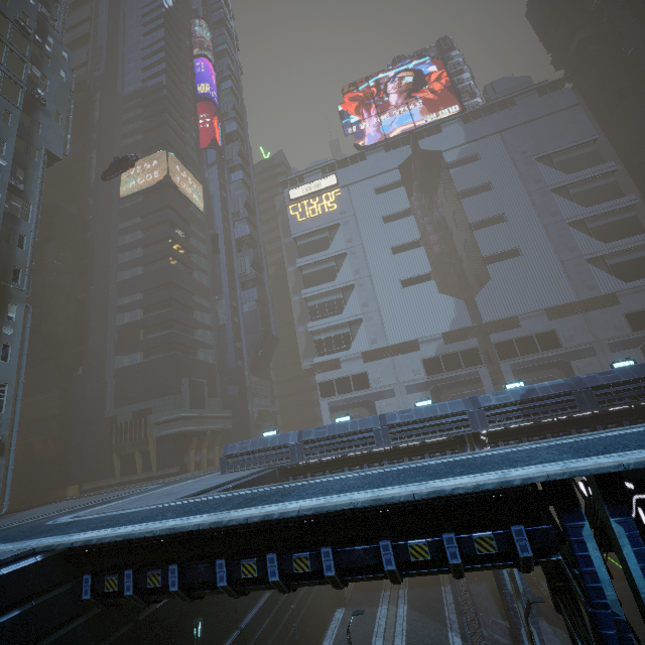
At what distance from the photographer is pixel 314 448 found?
22062mm

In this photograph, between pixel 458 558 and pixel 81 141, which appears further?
pixel 81 141

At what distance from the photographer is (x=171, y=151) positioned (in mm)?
48594

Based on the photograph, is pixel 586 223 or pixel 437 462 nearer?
pixel 437 462

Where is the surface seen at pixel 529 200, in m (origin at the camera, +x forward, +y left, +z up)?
(48.47, -31.13, 18.40)

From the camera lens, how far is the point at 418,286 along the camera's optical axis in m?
49.6

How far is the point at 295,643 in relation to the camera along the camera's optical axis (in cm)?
1897

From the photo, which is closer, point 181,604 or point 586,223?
point 181,604

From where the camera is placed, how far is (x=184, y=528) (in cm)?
762

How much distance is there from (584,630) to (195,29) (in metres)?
95.9

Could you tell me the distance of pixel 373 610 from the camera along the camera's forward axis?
2527 centimetres

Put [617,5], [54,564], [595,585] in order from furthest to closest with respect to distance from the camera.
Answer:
[617,5], [54,564], [595,585]

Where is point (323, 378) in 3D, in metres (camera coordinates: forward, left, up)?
(49.66, -0.08, -8.61)

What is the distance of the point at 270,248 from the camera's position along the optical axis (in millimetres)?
76375

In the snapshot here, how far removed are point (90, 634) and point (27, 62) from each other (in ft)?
134

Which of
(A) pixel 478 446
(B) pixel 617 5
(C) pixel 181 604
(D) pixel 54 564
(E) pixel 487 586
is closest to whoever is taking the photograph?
(D) pixel 54 564

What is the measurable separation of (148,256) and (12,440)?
90.2ft

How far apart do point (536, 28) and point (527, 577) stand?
88965 mm

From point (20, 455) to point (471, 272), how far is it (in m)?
66.7

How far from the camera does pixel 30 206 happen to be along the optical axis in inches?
1049

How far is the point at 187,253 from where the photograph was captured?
156 feet

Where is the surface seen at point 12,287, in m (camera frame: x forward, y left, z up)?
(23.38, 22.46, 2.52)

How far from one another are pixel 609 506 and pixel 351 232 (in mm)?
52677
